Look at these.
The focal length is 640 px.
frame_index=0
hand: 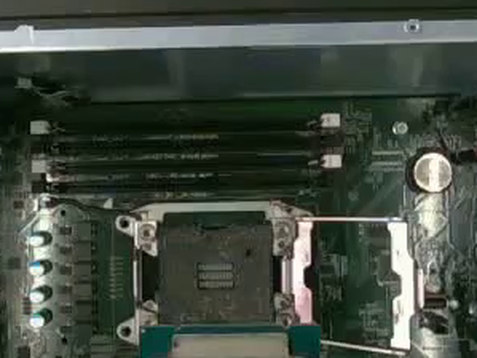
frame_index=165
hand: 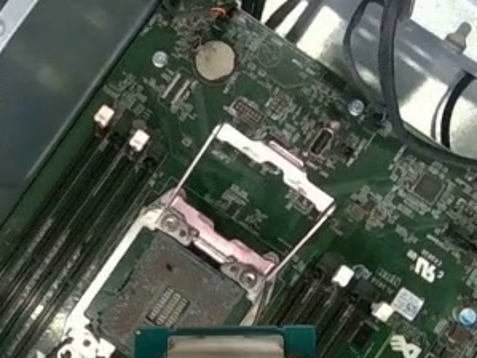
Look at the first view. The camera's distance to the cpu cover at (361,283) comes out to 0.336 m.
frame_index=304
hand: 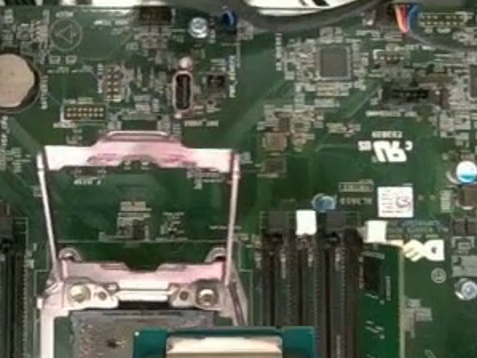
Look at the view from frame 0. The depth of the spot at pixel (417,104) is 0.341 m.
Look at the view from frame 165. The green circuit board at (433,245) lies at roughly 0.320 m from the camera.
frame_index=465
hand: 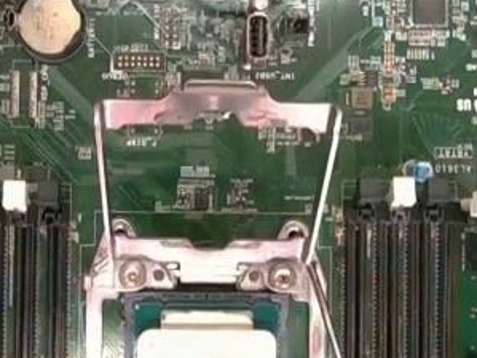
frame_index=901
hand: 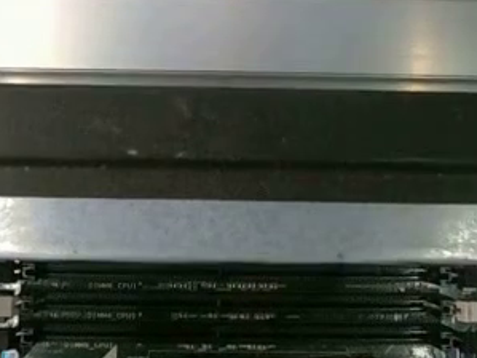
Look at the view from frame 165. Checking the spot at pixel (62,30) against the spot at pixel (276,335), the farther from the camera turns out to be the spot at pixel (62,30).
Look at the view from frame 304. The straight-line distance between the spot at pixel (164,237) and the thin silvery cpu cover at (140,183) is 0.022 m.
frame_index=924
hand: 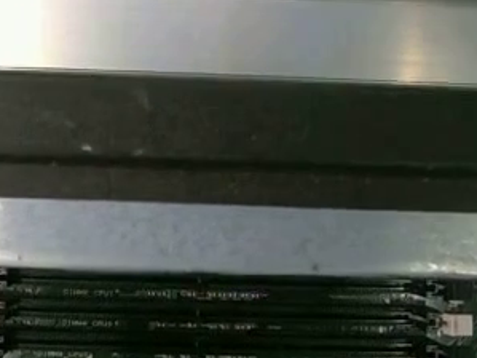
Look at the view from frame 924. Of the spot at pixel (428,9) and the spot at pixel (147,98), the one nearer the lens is the spot at pixel (147,98).
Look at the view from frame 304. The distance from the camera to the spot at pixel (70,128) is 0.234 m.
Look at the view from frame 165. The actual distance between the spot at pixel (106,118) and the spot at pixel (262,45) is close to 0.087 m.
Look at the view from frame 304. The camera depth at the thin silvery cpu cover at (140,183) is 0.235 m.
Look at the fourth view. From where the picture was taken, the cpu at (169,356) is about 0.193 m away.
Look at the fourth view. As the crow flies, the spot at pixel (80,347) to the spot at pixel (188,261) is 0.044 m.
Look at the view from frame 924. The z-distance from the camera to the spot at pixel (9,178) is 0.059 m.
